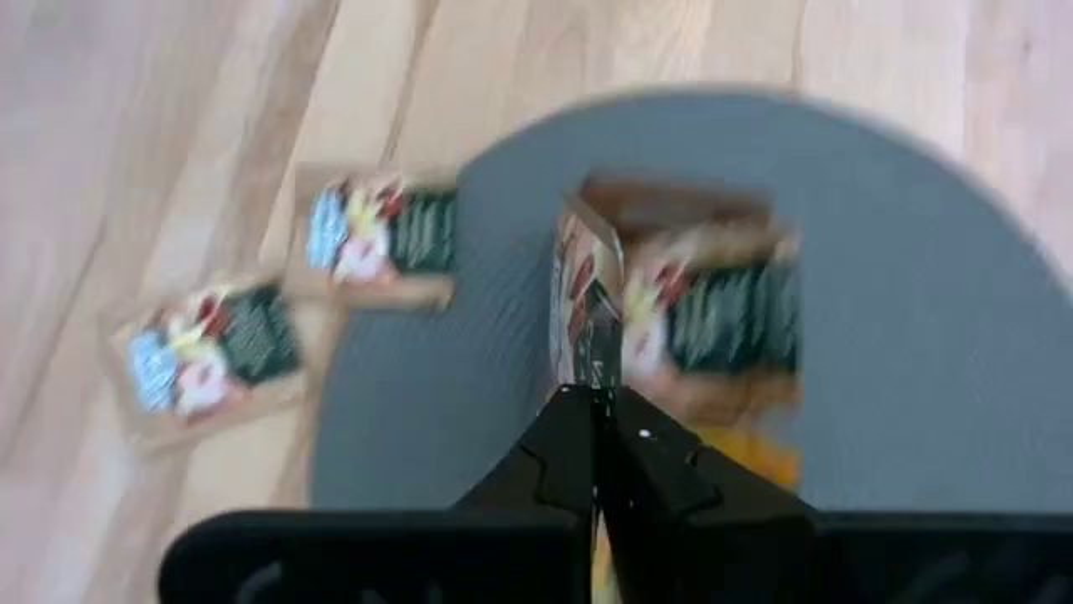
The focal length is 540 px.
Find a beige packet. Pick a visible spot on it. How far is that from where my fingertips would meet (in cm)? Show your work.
Where the fingertips would meet: pixel (590, 397), depth ~ 10.9 cm
Beige packet: pixel (371, 259), depth ~ 24.2 cm
Forward = object depth - fingertip depth = 24.2 - 10.9 = 13.3 cm
Right of the fingertips ~ -8.5 cm
Down from the fingertips ~ -3.9 cm
Straight-line distance = sqrt(forward**2 + right**2 + down**2) = sqrt(13.3**2 + (-8.5)**2 + (-3.9)**2) = 16.3 cm
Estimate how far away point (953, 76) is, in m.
0.282
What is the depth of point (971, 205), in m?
0.266
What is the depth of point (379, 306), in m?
0.240
